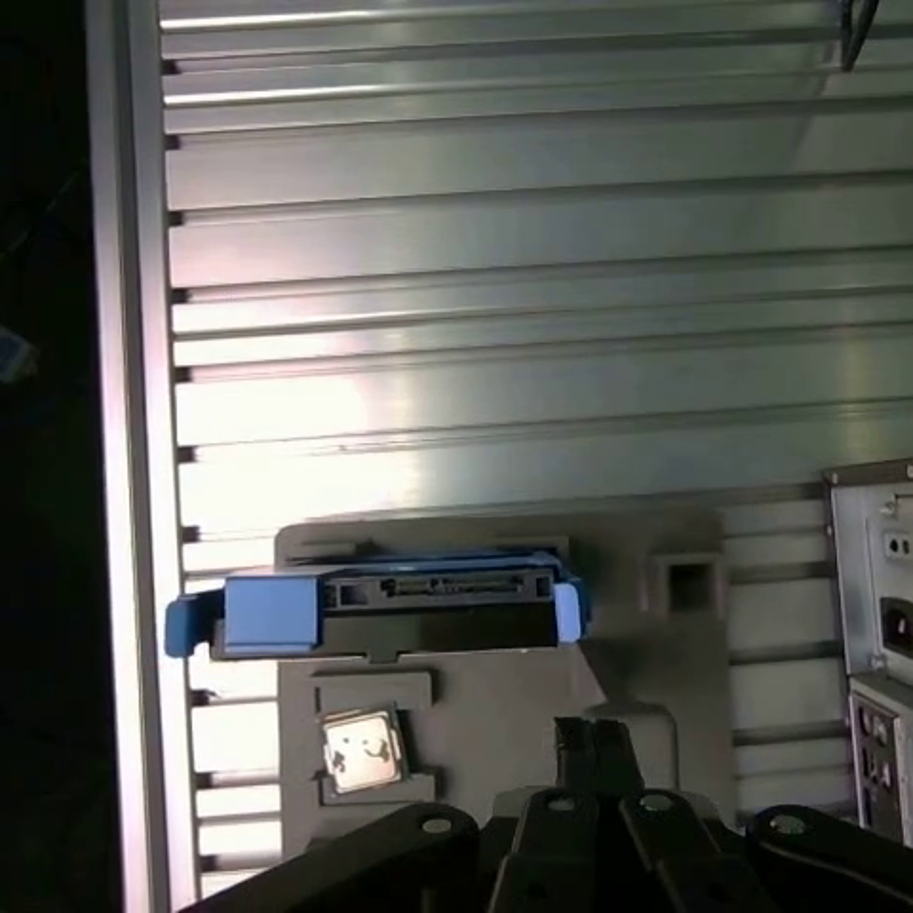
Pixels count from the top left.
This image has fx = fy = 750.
Question: Estimate the processor chip's real width, not how big it looks in the image. Roughly is fine.
Answer: 4 cm.

Question: How far off is the processor chip from whoever took this picture? Roughly is fine.
Answer: 34 cm.

